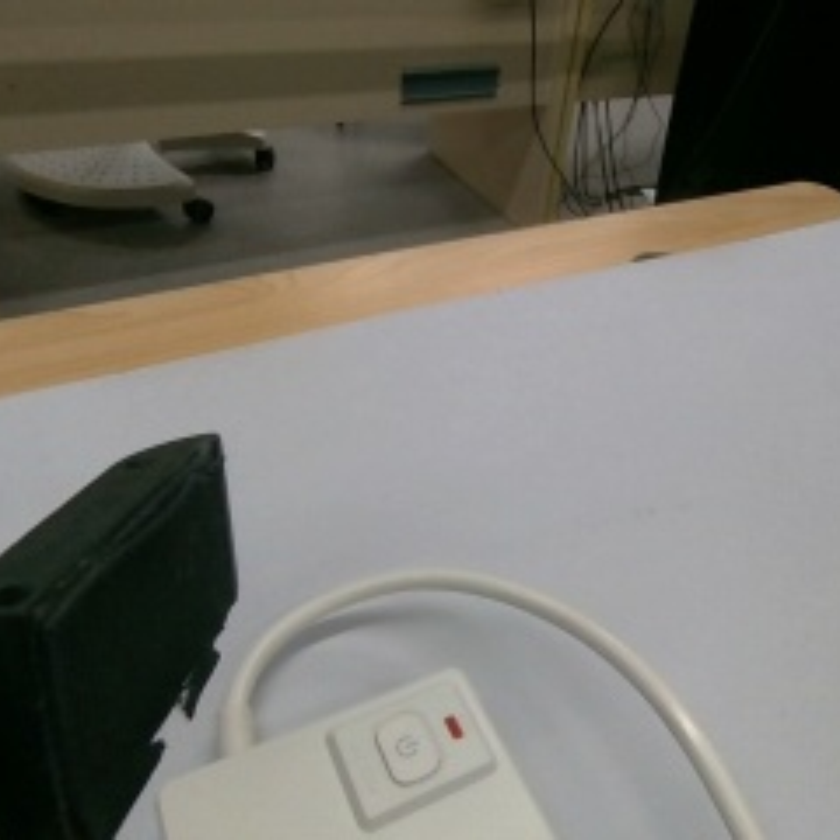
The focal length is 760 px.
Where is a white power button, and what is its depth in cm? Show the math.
Location: (404, 736)
Opposite edges: (396, 719), (421, 777)
Size in pixels = √((421 - 396)² + (777 - 719)²) = 63 px
Real size ≈ 1.6 cm
Distance from the camera = focal length · real size / size in pixels = 760 · 1.6 / 63 = 19.3 cm
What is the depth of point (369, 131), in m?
2.256
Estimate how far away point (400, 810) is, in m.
0.188
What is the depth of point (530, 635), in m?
0.261
